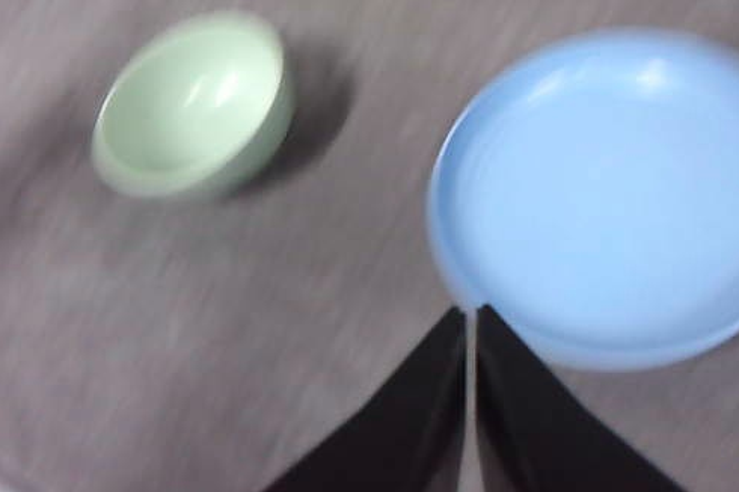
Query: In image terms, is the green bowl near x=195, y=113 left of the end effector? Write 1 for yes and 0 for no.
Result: 1
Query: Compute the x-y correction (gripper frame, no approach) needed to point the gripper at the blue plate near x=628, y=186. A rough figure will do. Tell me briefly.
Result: You'd move 90 millimetres to the right and 77 millimetres down.
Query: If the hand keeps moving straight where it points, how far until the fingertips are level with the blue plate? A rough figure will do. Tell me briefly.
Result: Something like 248 millimetres.
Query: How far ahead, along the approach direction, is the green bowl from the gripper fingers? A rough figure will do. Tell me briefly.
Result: Something like 376 millimetres.
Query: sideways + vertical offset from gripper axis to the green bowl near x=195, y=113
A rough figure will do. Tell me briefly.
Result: Move 200 millimetres to the left and 74 millimetres down.
